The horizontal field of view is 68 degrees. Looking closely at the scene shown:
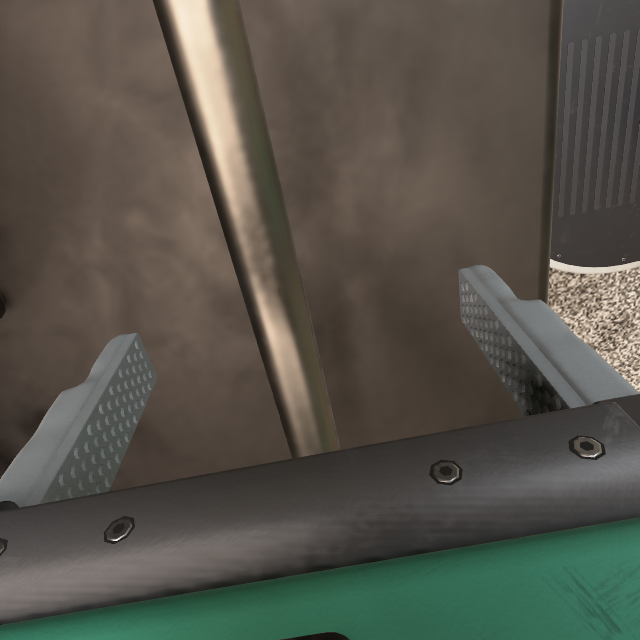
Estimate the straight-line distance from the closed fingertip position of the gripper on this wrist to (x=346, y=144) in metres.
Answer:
0.196

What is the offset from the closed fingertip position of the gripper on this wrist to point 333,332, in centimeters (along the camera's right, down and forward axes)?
(1.8, 0.9, 22.3)

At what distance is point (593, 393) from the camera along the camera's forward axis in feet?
0.310

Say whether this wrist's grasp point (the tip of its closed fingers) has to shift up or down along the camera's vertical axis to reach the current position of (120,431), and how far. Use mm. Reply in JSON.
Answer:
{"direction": "down", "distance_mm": 31}

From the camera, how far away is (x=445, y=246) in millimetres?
357

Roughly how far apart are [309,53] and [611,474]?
297 millimetres

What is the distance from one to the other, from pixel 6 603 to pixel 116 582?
1.6cm

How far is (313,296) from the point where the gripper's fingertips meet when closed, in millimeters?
207

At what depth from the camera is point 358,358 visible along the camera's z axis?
40.2 cm

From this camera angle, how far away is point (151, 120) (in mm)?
304

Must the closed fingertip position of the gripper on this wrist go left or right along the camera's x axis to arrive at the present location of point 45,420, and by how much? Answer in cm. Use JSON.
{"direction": "left", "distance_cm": 6.6}

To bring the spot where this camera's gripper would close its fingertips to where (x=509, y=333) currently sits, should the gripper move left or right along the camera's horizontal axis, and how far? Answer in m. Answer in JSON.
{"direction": "right", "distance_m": 0.055}

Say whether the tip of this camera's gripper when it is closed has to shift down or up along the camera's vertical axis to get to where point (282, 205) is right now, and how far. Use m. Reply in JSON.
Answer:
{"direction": "up", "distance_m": 0.035}

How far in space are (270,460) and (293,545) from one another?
1.330 ft

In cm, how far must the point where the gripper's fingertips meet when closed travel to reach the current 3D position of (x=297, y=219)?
19.1

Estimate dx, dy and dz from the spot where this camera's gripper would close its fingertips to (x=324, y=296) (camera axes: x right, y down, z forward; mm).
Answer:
(10, -20, 207)

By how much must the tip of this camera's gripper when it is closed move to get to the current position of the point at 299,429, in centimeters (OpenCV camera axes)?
(-0.1, 3.8, 0.8)

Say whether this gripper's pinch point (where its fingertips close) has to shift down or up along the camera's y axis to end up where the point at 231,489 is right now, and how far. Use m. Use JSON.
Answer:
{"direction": "down", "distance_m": 0.025}

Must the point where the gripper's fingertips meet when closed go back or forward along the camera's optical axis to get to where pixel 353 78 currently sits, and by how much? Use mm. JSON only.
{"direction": "forward", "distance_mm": 134}

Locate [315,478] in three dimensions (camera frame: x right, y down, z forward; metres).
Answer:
(-0.001, 0.025, 0.073)
